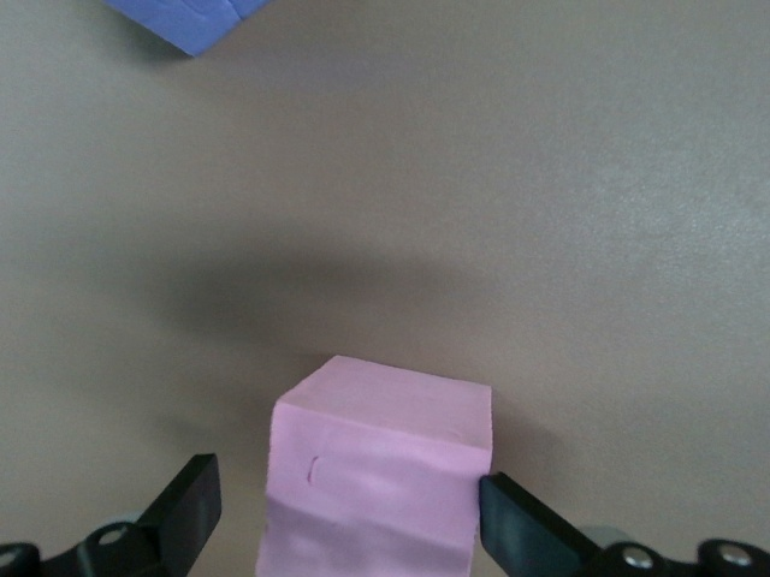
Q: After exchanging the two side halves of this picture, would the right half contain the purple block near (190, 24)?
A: Yes
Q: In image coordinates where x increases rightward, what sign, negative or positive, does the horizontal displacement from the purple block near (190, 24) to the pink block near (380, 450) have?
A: Positive
